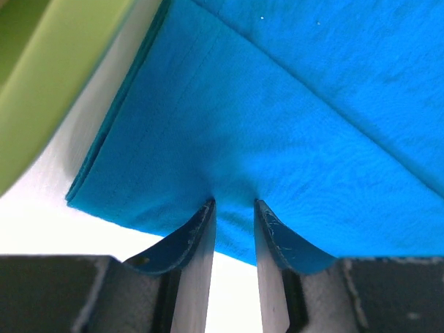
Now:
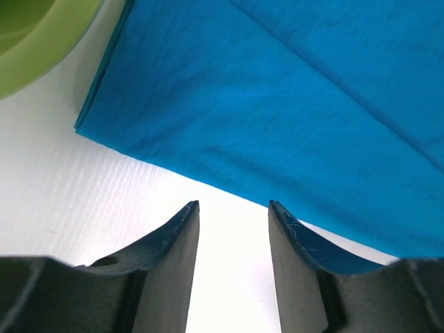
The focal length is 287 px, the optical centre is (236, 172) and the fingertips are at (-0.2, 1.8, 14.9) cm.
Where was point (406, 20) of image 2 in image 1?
out of view
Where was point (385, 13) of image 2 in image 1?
out of view
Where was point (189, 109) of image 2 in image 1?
[205, 177]
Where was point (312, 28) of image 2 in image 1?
[364, 85]
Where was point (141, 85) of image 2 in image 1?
[149, 152]
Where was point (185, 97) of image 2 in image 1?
[202, 164]
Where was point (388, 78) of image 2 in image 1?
out of view
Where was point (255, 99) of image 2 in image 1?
[287, 166]
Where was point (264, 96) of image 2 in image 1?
[298, 162]
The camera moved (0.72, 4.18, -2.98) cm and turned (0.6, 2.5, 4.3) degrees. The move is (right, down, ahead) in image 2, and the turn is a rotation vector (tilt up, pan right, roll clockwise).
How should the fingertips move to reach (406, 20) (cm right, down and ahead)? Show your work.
Same point in image 1: out of view, so can't triangulate
Depth ≈ 19.2 cm
Right of the camera ≈ 11.5 cm
Down from the camera ≈ -10.3 cm
Offset = (right, down, depth) - fingertips = (11.5, -10.3, 19.2) - (-0.2, 1.8, 14.9) = (11.7, -12.1, 4.3) cm
Between the fingers? no
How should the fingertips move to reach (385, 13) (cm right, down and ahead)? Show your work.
Same point in image 1: out of view, so can't triangulate
Depth ≈ 18.5 cm
Right of the camera ≈ 9.7 cm
Down from the camera ≈ -10.4 cm
Offset = (right, down, depth) - fingertips = (9.7, -10.4, 18.5) - (-0.2, 1.8, 14.9) = (9.9, -12.2, 3.6) cm
Between the fingers? no
